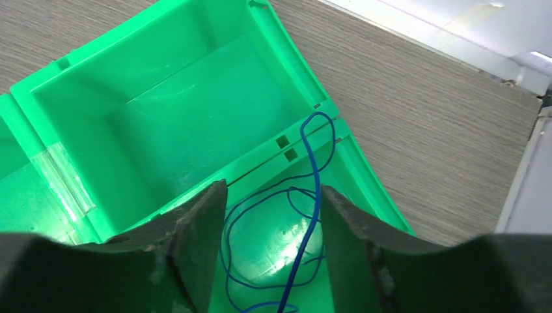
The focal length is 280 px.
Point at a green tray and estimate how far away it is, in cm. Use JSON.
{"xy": [154, 107], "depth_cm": 24.7}
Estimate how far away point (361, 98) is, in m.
0.260
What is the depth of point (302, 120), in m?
0.178
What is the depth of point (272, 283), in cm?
24.8
